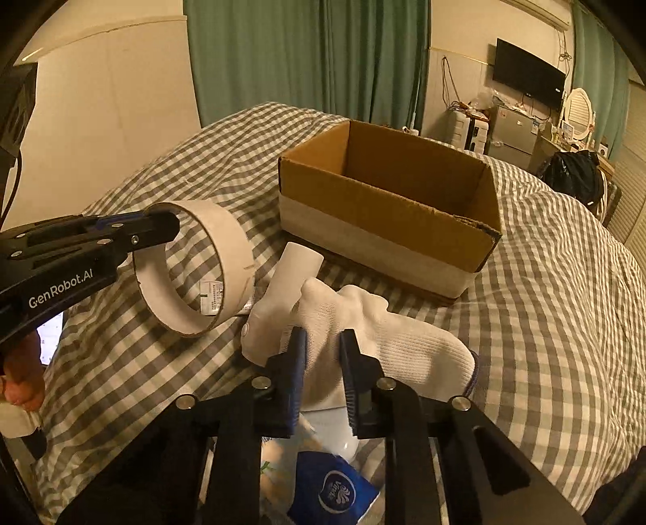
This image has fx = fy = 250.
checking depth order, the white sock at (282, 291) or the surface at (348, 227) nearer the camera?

Closer: the white sock at (282, 291)

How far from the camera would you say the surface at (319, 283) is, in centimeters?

The camera is 13.9cm from the surface at (319, 283).

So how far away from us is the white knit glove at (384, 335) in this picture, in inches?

It's roughly 5.2in from the lens.

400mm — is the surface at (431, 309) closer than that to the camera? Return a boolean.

True

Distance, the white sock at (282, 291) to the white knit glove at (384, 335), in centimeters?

Approximately 8.8cm.

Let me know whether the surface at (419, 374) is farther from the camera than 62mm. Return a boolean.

True

